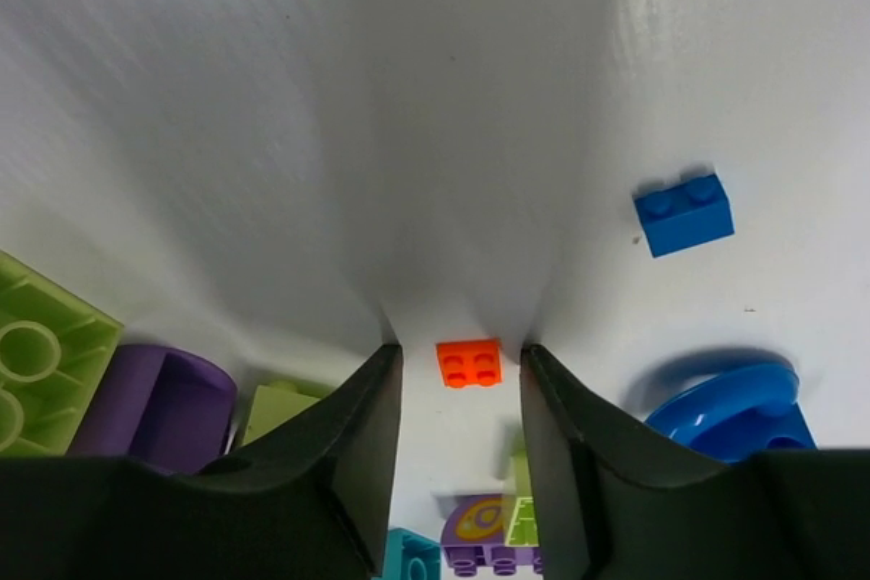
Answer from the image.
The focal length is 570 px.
Query: Suppose a detector swapped the horizontal pixel positions of the tiny blue lego @ (681, 217) and the larger lime green block @ (56, 342), with x growing rightward. Would the x-value it gives the tiny blue lego @ (681, 217) be too small or too large?
Result: Too small
Query: With col = 1 - int(2 * x / width), which index would the larger lime green block @ (56, 342) get, column 0 or column 1?
Result: Column 1
